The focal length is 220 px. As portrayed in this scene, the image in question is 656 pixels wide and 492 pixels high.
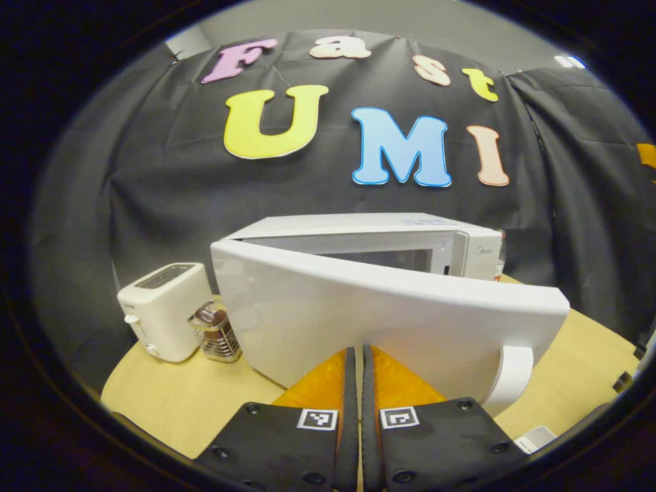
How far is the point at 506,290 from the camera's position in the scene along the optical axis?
0.316 feet

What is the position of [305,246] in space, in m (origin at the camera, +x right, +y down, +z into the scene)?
(-0.029, 0.000, 0.278)

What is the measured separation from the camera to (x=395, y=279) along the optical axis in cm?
13.2

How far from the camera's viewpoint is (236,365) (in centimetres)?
34.9

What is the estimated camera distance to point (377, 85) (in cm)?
57.7

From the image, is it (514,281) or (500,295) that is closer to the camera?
(500,295)

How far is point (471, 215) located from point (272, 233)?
72.2cm

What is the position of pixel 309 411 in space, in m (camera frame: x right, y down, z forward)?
(-0.011, 0.076, 0.065)

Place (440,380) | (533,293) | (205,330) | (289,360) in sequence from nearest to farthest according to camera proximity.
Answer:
(533,293) < (440,380) < (289,360) < (205,330)

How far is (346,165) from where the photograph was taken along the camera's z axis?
0.628 meters

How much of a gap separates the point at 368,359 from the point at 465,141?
901 mm

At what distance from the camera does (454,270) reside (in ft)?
1.009

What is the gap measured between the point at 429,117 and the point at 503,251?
593mm

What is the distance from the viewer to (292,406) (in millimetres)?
73

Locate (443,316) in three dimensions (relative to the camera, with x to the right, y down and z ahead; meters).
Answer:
(0.067, 0.047, 0.109)

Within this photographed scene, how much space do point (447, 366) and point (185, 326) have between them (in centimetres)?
46.9

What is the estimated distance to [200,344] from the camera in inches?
13.88

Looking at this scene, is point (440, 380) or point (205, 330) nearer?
point (440, 380)

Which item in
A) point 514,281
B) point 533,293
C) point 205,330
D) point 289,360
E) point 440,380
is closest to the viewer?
point 533,293

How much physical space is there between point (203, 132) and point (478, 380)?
2.856ft

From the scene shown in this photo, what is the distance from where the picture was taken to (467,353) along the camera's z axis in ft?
0.334

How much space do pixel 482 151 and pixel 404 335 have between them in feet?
2.987
